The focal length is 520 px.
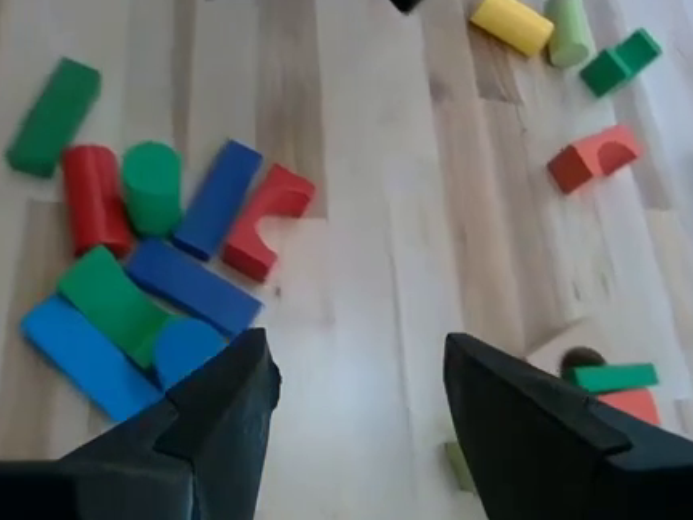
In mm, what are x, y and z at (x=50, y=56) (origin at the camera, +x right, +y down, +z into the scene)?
(-187, -128, 317)

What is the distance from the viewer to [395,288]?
0.336 meters

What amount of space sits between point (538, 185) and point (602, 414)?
1.178 feet

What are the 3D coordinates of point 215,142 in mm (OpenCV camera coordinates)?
(-84, -76, 332)

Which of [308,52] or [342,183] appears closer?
[342,183]

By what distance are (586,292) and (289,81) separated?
0.848 feet

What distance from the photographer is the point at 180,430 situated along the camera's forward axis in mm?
63

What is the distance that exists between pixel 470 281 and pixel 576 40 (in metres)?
0.233

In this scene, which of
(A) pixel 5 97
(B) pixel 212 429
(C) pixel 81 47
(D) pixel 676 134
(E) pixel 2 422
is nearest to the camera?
(B) pixel 212 429

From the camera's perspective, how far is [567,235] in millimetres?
395

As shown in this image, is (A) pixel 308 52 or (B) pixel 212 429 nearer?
(B) pixel 212 429

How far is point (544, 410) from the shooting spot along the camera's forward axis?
2.82 inches

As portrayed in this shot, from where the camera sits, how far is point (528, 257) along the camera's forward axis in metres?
0.376

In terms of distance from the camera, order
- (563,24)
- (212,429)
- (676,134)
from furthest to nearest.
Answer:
(676,134)
(563,24)
(212,429)

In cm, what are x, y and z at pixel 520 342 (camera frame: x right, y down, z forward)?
(11.4, 5.4, 35.0)

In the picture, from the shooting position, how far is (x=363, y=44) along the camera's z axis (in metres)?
0.400

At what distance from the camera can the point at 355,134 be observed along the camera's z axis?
0.368m

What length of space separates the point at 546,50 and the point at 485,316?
0.258 m

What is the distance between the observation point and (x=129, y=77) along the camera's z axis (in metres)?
0.329

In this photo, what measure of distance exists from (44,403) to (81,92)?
7.05 inches

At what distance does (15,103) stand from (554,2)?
424mm

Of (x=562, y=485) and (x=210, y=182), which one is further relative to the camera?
(x=210, y=182)

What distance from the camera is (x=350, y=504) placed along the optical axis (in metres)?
0.281
